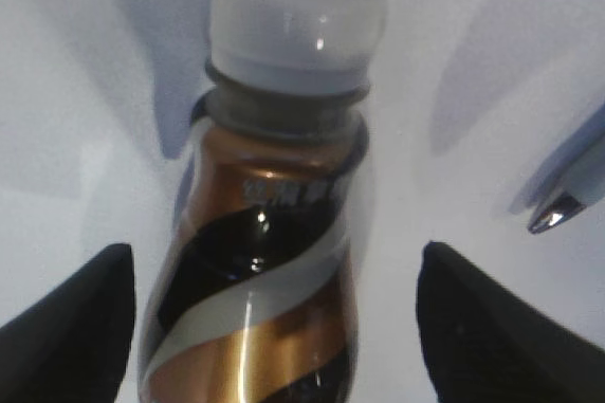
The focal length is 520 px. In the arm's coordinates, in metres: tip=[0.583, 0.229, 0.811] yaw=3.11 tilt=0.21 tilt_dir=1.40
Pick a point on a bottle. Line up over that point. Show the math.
Bottle: pixel (251, 325)
Where the gripper would land: (277, 280)
Error right in the picture ≈ -0.004 m
Error up in the picture ≈ 0.004 m
Picture right, in the arm's axes = (cos(yaw), sin(yaw)) = (cos(3.11), sin(3.11)) = (-1.000, 0.032)
Picture up, in the arm's axes = (-sin(yaw), cos(yaw)) = (-0.032, -1.000)
Move = error right * picture right + error up * picture up = -0.004 * (-1.000, 0.032) + 0.004 * (-0.032, -1.000) = (0.004, -0.004) m
New position = tip + move = (0.583, 0.229) + (0.004, -0.004) = (0.587, 0.225) m
Distance to move = sqrt(0.004^2 + (-0.004)^2) = 0.006 m
Lined up to begin with (within 0.02 m)? 0.006 < 0.02, so yes
